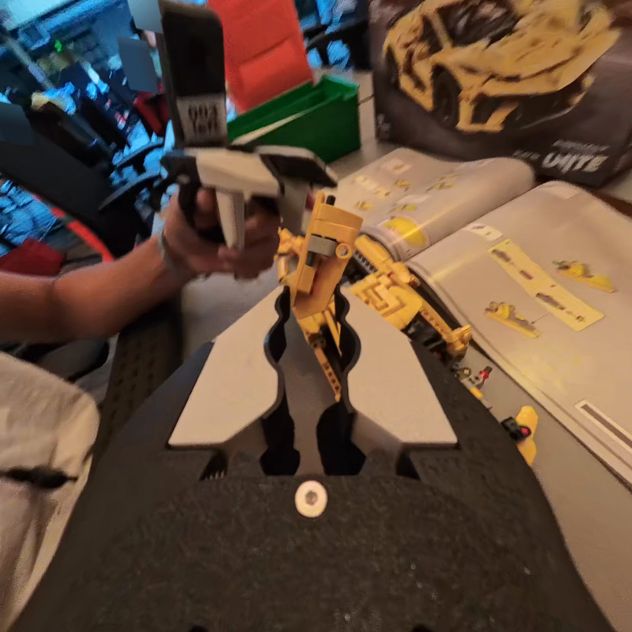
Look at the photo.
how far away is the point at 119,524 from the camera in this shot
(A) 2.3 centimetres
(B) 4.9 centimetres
B

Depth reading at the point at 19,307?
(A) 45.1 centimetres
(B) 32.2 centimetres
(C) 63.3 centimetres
B

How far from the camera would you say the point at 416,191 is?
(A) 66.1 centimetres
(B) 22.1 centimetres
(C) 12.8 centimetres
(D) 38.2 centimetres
D

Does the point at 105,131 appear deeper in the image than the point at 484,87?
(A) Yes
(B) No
A

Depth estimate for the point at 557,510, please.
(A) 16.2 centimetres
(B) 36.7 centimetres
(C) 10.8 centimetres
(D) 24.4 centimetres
A

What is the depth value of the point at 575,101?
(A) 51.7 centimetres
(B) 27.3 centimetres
B

